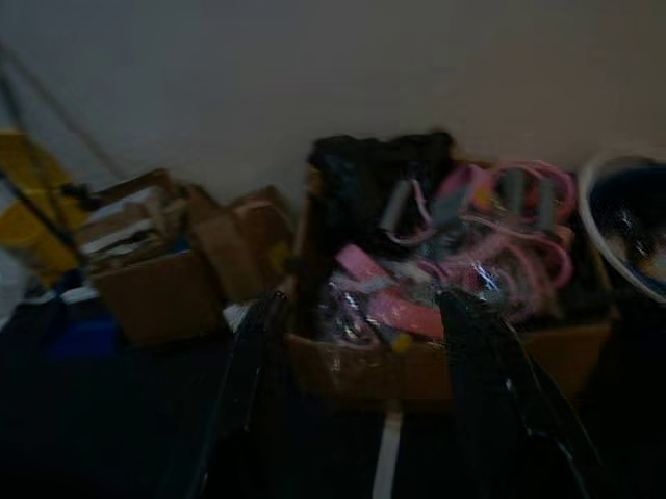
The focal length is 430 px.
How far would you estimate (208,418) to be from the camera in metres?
0.07

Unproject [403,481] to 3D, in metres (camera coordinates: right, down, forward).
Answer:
(0.122, 0.441, 0.803)

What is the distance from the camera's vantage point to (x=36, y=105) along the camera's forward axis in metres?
1.04

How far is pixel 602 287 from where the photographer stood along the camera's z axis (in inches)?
24.86

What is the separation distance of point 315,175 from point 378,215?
173mm

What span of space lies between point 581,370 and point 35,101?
4.260 feet

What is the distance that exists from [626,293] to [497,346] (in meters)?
0.65

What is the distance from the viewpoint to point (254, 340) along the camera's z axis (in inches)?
3.28

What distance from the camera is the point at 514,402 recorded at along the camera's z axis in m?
0.07

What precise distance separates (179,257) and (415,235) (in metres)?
0.53

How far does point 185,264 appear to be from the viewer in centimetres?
95.3

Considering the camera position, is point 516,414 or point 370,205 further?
point 370,205

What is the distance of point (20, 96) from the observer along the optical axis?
1.03 m

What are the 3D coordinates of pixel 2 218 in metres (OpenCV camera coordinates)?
(-1.009, -0.090, 1.273)

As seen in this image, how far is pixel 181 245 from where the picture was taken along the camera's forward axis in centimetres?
97.0

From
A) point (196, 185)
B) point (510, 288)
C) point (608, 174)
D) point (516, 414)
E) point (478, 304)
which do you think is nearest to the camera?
point (516, 414)

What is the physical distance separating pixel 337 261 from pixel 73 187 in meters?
0.71

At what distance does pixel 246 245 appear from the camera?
93.5cm

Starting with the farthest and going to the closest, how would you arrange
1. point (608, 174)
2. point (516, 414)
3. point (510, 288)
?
1. point (608, 174)
2. point (510, 288)
3. point (516, 414)

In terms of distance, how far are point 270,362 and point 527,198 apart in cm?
71.4

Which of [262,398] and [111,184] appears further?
[111,184]

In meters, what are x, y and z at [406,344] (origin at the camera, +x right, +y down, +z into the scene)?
(0.097, 0.138, 0.614)
